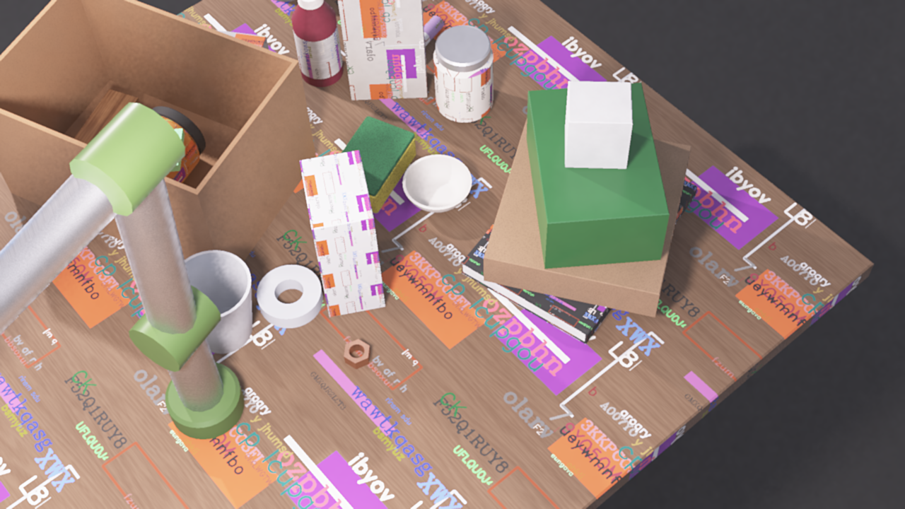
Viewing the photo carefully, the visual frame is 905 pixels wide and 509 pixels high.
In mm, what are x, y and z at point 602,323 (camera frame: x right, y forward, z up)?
(163, 1388, -75)

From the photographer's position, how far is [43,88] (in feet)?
4.87

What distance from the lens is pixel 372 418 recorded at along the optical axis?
1.33m

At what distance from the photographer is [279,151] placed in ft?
4.67

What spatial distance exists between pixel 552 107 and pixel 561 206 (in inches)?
5.15

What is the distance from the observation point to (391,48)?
150.1 centimetres

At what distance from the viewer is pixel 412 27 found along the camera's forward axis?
4.836 ft

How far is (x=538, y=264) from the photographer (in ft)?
4.44

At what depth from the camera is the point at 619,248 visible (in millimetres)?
1328

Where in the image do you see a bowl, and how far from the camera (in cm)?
(437, 183), 149.5 cm

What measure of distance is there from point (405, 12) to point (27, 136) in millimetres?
435

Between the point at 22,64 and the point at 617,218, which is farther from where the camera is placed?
the point at 22,64

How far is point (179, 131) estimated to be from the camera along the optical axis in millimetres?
1430

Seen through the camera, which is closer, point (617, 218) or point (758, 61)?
point (617, 218)

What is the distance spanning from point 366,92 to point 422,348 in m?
0.36

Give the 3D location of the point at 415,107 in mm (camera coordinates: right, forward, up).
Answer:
(-45, 1566, 179)

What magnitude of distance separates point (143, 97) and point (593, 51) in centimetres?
56.3

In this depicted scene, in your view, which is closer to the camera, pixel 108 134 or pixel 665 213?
pixel 108 134

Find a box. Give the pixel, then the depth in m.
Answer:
(598, 124), 1.260 m
